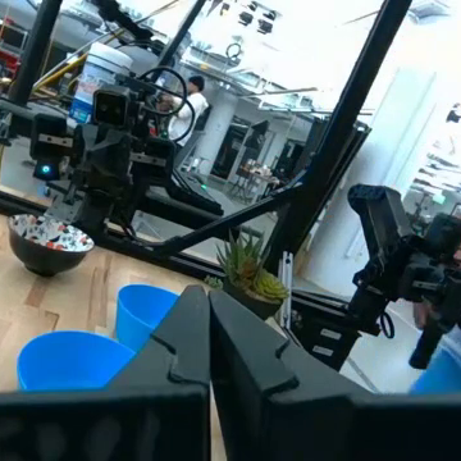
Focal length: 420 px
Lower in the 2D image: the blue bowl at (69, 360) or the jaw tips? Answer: The blue bowl at (69, 360) is lower in the 2D image.
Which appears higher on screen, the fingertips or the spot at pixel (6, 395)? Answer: The fingertips are higher in the picture.
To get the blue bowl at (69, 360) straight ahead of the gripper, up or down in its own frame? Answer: You'd move down.
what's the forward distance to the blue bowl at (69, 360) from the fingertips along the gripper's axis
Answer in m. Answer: Around 0.248 m to go.
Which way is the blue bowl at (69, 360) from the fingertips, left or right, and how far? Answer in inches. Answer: Maybe 4.5 in to the left.
